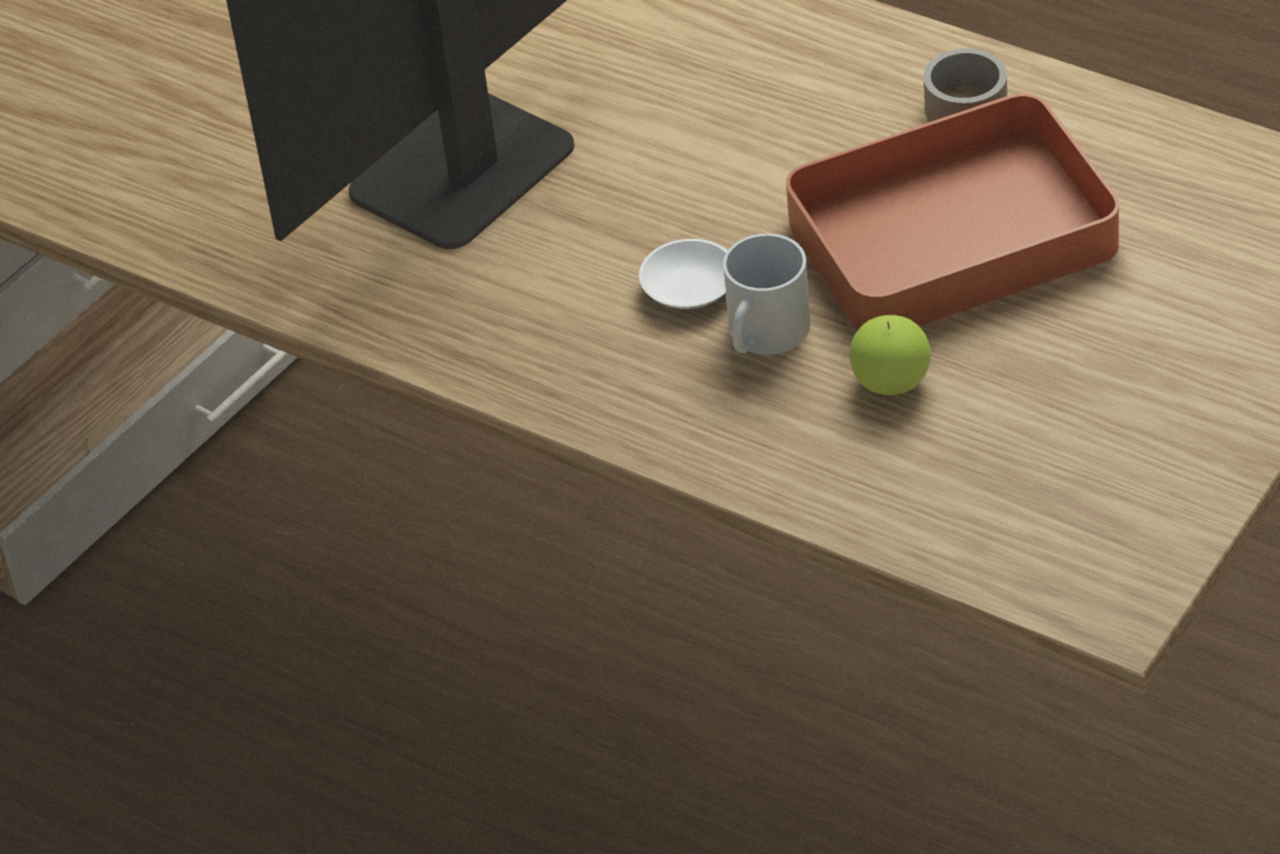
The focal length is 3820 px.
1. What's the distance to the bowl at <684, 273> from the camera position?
The depth is 4.08 meters.
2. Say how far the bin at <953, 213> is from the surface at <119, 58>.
It's about 1.01 meters.
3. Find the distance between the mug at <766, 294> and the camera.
I'd estimate 3.93 meters.
